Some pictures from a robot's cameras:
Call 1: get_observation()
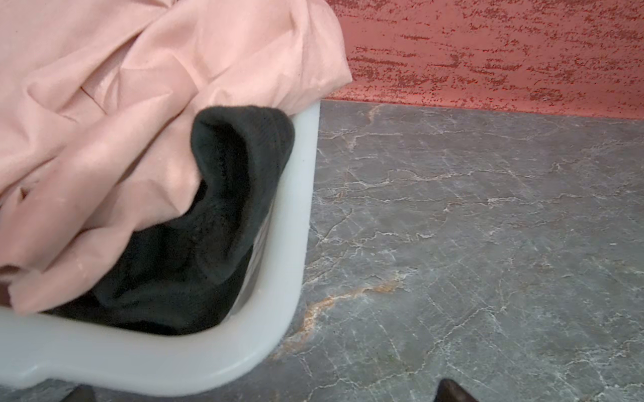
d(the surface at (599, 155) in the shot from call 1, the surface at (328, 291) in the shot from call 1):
0.399 m
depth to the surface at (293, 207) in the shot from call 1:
0.137 m
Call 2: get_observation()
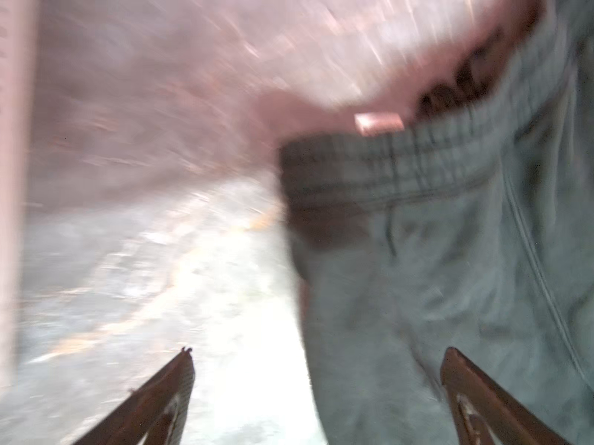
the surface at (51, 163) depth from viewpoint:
0.161 m
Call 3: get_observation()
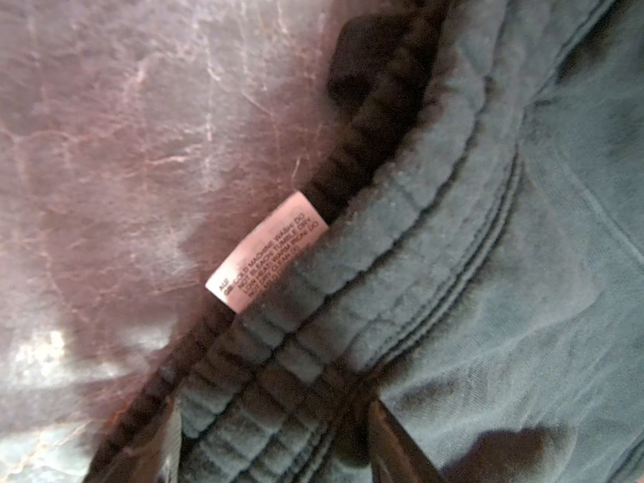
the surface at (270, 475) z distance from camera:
0.088 m
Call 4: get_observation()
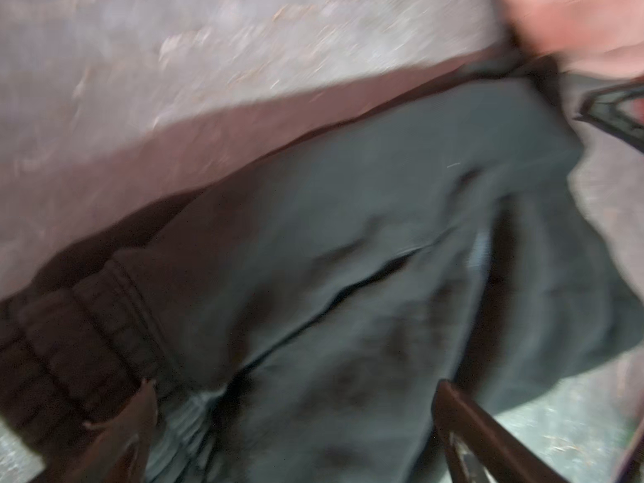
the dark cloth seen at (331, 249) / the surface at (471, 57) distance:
0.252 m
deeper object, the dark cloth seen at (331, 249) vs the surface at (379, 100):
the surface at (379, 100)
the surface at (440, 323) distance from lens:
0.193 m
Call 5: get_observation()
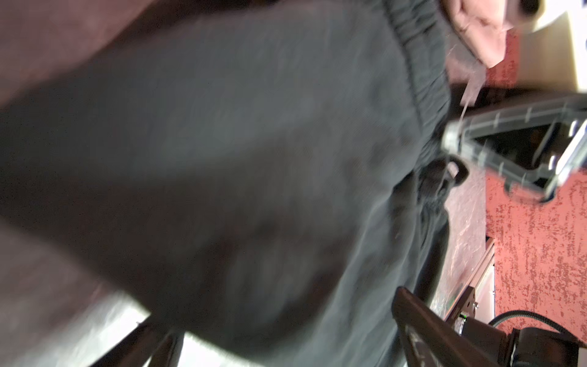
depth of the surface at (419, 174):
0.155 m
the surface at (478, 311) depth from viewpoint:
0.491 m
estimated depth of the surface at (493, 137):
0.148 m
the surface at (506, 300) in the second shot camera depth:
0.171 m
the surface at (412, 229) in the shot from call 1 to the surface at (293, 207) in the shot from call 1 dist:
0.182 m
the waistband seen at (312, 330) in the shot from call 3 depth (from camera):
0.087 m
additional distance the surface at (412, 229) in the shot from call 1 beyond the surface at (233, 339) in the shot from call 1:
0.206 m
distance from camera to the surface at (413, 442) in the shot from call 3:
0.080 m
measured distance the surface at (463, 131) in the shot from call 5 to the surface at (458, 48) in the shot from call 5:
0.329 m
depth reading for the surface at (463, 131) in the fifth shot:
0.142 m
